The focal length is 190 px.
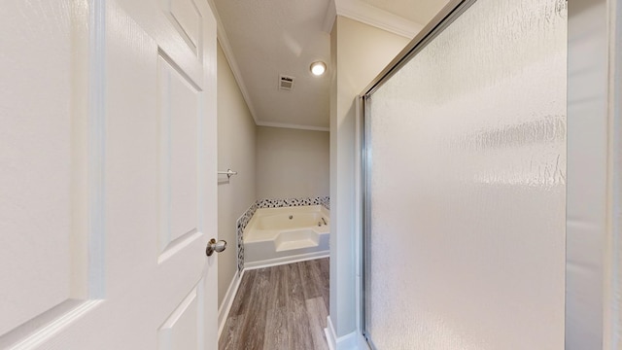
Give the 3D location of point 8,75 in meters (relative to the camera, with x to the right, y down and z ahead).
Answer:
(-0.34, -0.11, 0.21)

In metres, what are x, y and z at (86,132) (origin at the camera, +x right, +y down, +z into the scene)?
(-0.35, -0.07, 0.29)

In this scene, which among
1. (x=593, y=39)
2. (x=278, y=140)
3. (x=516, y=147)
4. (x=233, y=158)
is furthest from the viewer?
(x=278, y=140)

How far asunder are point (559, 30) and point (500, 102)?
172 millimetres

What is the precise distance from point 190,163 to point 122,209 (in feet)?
0.89

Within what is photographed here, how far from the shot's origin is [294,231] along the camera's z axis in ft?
8.48

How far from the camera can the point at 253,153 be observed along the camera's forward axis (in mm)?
2896

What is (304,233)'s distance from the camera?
2.63 metres

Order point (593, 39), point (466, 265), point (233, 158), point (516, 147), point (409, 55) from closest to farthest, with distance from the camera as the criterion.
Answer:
point (593, 39)
point (516, 147)
point (466, 265)
point (409, 55)
point (233, 158)

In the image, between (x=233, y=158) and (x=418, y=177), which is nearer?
(x=418, y=177)

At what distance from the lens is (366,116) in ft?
3.70

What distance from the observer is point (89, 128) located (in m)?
0.29

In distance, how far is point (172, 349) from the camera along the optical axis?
478 millimetres

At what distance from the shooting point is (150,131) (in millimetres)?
415

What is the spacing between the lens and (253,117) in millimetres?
2824

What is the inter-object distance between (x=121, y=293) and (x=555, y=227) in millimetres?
941

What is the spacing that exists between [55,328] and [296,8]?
5.12 feet

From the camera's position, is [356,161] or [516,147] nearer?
[516,147]

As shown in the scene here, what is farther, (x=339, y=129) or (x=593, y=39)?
(x=339, y=129)

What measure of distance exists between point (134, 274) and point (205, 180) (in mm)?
381

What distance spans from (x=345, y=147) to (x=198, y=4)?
904 mm

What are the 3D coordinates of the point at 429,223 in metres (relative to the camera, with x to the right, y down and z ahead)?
(0.48, 0.20, 0.76)

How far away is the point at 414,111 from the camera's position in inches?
33.2
